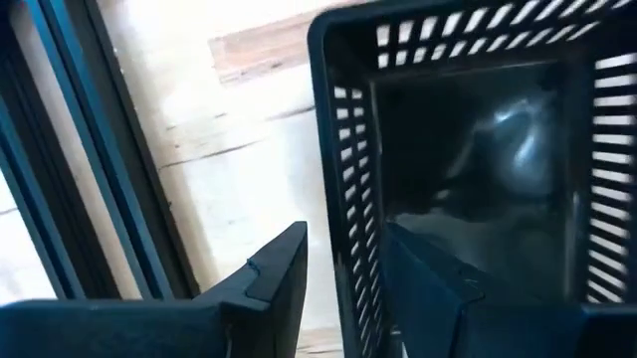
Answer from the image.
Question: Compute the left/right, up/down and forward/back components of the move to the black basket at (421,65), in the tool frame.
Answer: Right 0.032 m, up 0.055 m and forward 0.048 m

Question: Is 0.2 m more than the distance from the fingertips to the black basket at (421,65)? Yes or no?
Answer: Yes

